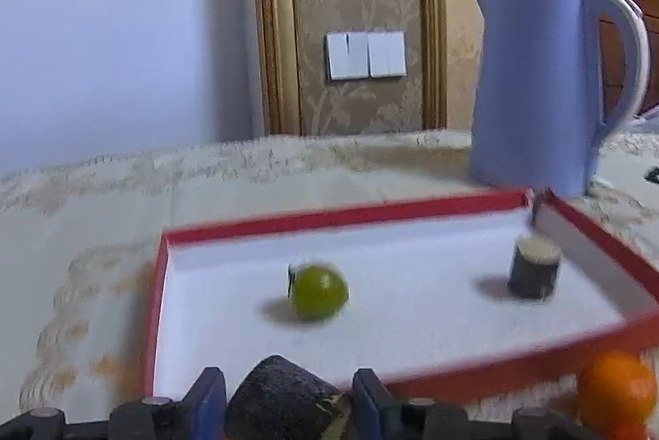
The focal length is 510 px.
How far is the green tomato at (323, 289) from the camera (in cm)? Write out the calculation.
Physical span ≈ 3.5 cm
Endpoints: (289, 296), (346, 286)
Span in pixels = √((346 − 289)² + (296 − 286)²) = 58 px
Distance = focal length × physical span ÷ span in pixels = 510 × 3.5 ÷ 58 = 30.8 cm
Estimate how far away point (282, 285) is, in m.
0.352
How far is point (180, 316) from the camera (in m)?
0.325
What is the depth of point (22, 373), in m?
0.278
